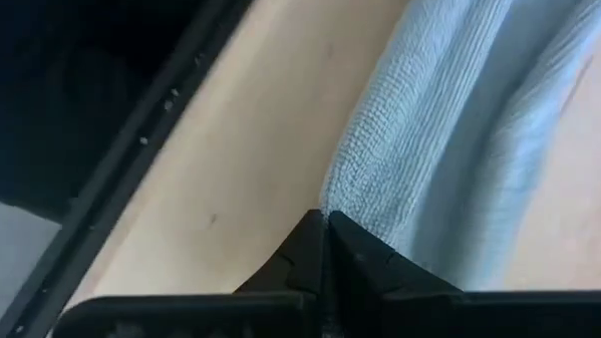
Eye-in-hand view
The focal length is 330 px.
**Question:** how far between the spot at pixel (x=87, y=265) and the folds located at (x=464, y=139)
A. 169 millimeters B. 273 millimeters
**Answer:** A

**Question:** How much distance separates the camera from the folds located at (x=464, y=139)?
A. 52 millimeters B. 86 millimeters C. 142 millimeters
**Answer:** C

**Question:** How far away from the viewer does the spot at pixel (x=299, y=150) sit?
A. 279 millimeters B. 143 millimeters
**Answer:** B

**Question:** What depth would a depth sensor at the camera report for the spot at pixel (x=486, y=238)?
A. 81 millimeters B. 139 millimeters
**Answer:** B

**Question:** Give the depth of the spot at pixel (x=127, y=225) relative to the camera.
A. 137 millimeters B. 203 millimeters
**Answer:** A

